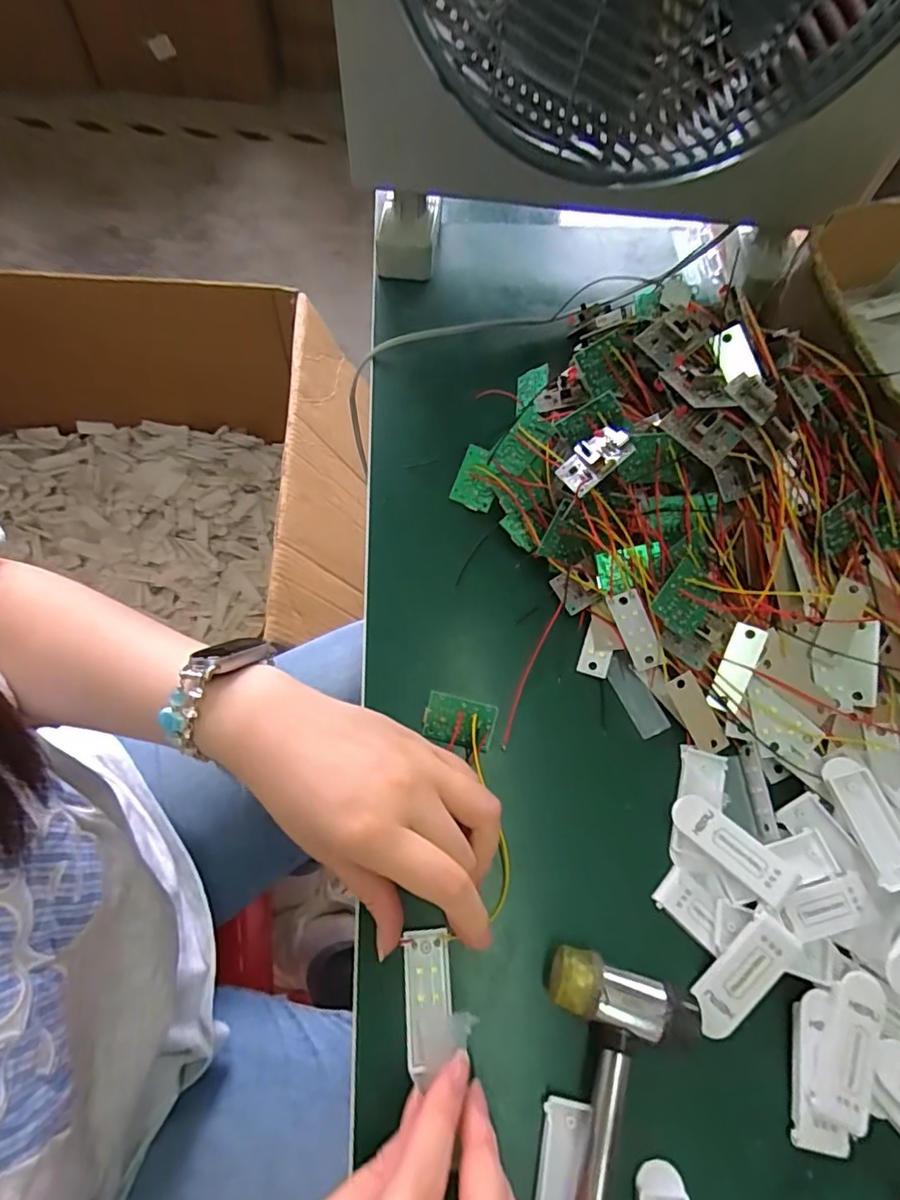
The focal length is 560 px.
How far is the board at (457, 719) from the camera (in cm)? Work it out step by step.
Opposite edges: (423, 714), (492, 735)
Actual span ≈ 3.7 cm
Span in the image = √((492 − 423)² + (735 − 714)²) = 72 px
Depth = focal length × actual span / span in the image = 560 × 3.7 / 72 = 28.8 cm
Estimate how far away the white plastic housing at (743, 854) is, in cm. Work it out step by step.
Opposite edges: (678, 800), (788, 897)
Actual span ≈ 6.9 cm
Span in the image = √((788 − 678)² + (897 − 800)²) = 147 px
Depth = focal length × actual span / span in the image = 560 × 6.9 / 147 = 26.3 cm
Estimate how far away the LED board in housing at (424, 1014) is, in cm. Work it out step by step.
Opposite edges: (410, 931), (417, 1082)
Actual span ≈ 6.6 cm
Span in the image = √((417 − 410)² + (1082 − 931)²) = 151 px
Depth = focal length × actual span / span in the image = 560 × 6.6 / 151 = 24.5 cm
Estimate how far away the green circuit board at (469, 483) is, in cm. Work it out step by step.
Opposite edges: (472, 444), (472, 511)
Actual span ≈ 4.1 cm
Span in the image = 511 − 444 = 67 px
Depth = focal length × actual span / span in the image = 560 × 4.1 / 67 = 34.3 cm
